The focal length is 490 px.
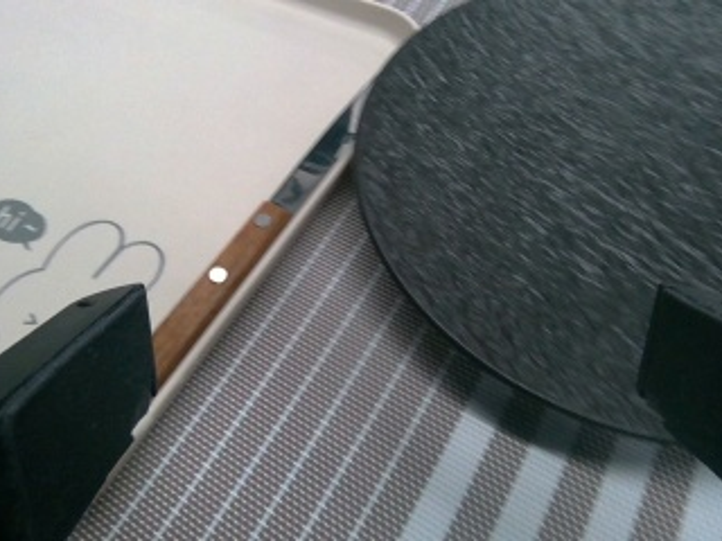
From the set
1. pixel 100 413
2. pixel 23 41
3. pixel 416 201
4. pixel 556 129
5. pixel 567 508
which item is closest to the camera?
pixel 100 413

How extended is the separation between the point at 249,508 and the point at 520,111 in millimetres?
180

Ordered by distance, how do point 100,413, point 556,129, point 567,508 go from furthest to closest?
point 556,129
point 567,508
point 100,413

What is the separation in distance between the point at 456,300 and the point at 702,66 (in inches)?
6.25

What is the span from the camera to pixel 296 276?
0.620 feet

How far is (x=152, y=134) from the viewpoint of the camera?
0.740ft

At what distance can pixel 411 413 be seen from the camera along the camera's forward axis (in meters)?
0.16

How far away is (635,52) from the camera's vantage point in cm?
21.7

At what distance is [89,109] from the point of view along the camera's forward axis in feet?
0.77

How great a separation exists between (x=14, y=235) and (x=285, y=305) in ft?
0.40

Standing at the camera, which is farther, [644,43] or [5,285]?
[644,43]

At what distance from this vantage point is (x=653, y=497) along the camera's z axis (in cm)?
15.0

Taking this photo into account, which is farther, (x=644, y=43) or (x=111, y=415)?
(x=644, y=43)

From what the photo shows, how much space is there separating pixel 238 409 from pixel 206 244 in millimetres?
68

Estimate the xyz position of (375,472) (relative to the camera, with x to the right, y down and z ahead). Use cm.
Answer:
(0.5, 6.4, 15.6)

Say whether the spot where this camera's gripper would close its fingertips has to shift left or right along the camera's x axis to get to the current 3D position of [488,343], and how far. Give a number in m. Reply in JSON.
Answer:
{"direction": "right", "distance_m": 0.033}

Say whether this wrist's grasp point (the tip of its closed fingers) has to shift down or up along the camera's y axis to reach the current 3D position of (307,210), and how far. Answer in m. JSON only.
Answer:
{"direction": "up", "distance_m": 0.032}

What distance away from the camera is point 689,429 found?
8.3 centimetres

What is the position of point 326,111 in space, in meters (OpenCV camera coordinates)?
(-0.016, -0.074, 0.228)

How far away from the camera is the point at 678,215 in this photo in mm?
181

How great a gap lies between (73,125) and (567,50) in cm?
23.1

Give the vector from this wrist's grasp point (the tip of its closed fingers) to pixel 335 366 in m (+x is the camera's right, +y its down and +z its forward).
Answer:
(-0.015, 0.025, 0.060)

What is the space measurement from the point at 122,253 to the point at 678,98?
0.779 feet

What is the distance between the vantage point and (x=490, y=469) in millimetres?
155

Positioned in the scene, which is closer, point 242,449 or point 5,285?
point 242,449

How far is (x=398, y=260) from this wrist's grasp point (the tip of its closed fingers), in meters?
0.05

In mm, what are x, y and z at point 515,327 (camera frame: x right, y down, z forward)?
(49, 18, 156)
